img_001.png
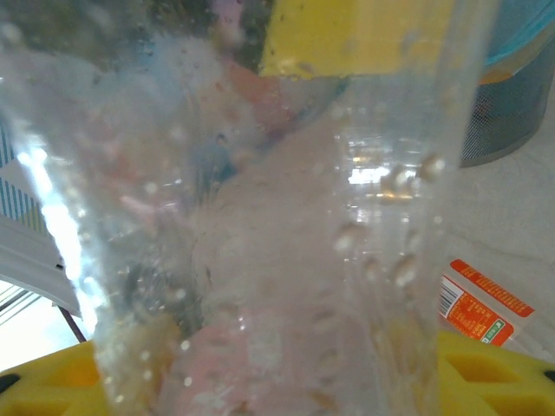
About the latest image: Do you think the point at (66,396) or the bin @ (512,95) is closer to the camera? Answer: point at (66,396)
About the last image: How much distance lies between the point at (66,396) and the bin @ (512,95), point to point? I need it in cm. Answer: 46.8
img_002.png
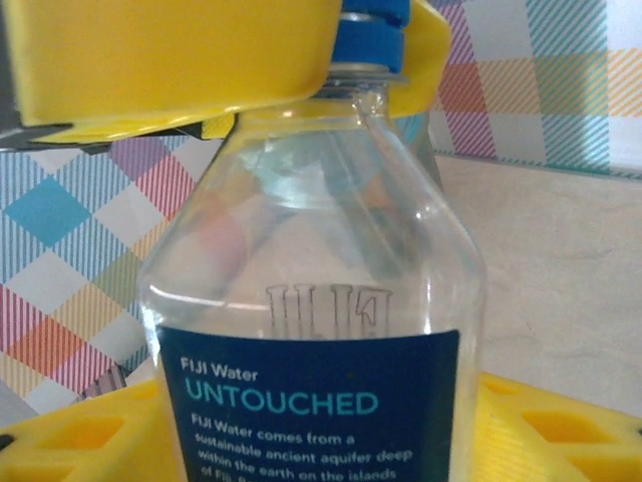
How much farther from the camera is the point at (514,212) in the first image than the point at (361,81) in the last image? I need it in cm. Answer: 33.7
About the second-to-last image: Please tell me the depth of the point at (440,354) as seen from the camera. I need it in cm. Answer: 6.9
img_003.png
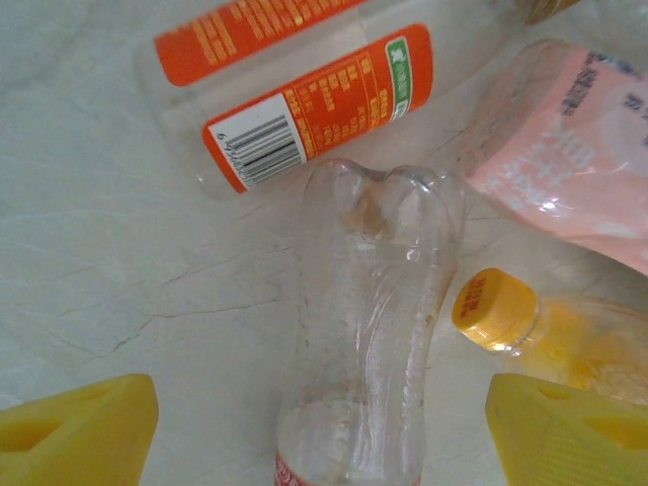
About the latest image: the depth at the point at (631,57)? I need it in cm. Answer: 17.2
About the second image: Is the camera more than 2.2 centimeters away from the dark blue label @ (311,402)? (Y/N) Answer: Y
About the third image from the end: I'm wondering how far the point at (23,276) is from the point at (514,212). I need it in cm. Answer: 55.6
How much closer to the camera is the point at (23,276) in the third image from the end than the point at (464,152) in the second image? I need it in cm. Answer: 38.0
